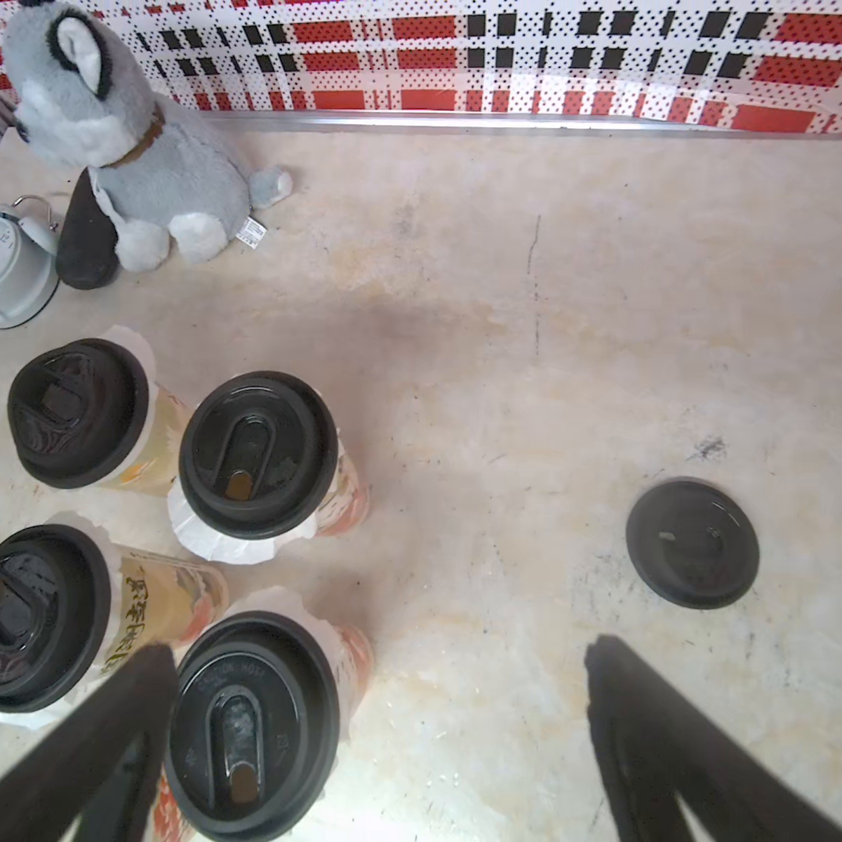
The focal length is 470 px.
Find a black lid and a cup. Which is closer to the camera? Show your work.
Black lid: at (259, 440), depth ≈ 25.7 cm
Cup: at (274, 673), depth ≈ 22.0 cm
Compare the depths: 22.0 < 25.7
Closer: cup
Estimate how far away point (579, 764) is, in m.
0.341
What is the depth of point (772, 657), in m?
0.341
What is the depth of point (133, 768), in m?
0.084
